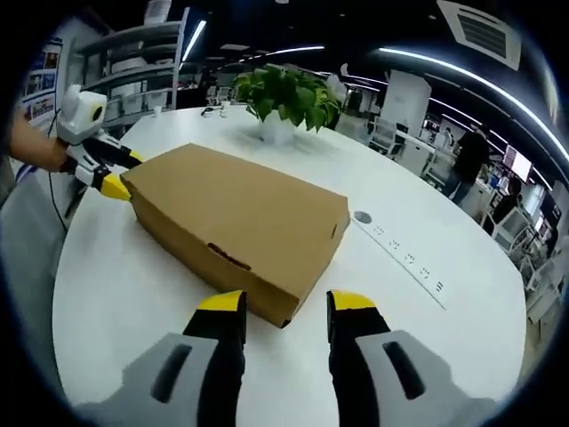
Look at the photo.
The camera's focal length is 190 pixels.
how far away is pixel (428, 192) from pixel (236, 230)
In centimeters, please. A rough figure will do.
Best guess: 73 cm.
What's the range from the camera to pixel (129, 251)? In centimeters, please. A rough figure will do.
It's 20 cm away.
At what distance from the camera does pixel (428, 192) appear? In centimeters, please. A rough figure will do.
Around 57 cm.
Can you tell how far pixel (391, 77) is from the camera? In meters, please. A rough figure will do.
It's about 3.69 m away.
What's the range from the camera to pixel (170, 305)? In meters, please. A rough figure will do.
Roughly 0.16 m from the viewpoint.
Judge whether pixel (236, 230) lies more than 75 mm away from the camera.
Yep.
